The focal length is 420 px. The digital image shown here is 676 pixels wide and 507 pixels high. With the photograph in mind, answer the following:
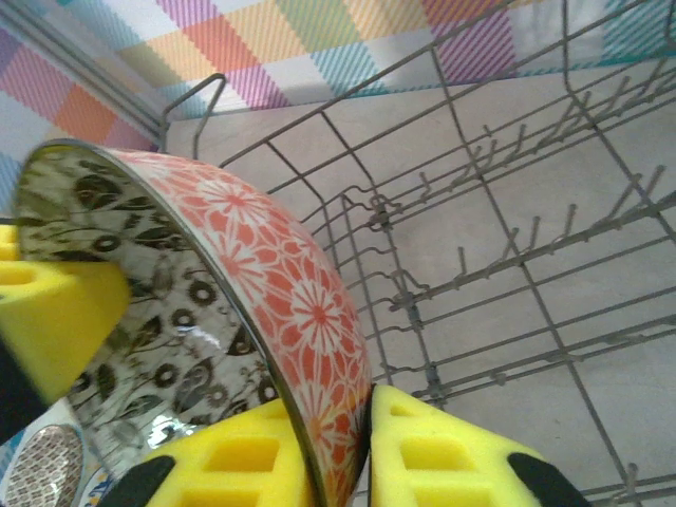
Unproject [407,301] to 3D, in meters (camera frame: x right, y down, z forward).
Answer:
(0.072, 0.045, 0.404)

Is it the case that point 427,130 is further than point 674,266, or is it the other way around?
point 427,130

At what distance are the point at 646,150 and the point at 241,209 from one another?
453mm

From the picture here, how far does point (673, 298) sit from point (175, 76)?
0.744 m

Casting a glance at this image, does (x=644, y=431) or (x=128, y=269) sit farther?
(x=644, y=431)

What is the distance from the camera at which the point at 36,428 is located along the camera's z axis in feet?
2.095

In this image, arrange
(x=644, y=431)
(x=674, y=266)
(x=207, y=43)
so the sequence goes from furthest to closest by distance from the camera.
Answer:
(x=207, y=43), (x=674, y=266), (x=644, y=431)

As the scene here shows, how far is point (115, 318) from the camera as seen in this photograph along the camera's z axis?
129 mm

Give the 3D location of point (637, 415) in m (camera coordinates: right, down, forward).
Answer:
(0.235, 0.124, 0.318)

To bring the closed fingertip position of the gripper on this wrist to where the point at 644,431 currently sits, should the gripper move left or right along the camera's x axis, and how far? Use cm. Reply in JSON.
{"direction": "right", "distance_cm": 23.5}

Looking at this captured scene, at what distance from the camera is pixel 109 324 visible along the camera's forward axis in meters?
0.126

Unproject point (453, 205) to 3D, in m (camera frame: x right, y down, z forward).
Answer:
(0.135, -0.055, 0.465)

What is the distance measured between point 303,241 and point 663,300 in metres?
0.377

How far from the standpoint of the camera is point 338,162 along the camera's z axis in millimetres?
574

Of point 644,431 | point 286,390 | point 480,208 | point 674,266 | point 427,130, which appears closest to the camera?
point 286,390

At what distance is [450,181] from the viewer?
475mm

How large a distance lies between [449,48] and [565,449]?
446 millimetres

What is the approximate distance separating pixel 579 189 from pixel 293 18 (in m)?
0.397

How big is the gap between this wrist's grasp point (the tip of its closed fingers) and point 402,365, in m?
0.343

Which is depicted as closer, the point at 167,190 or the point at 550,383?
the point at 167,190

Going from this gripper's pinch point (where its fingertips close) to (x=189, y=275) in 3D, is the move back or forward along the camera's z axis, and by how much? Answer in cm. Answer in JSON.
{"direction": "forward", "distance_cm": 4.5}

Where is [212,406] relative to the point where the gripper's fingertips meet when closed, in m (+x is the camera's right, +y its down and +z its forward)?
(-0.043, 0.017, 0.049)

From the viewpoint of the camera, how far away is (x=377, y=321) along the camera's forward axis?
0.451m

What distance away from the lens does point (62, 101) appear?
2.356 feet

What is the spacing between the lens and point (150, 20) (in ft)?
1.965

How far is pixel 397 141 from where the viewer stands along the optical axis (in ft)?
1.771

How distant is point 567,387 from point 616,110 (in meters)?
0.271
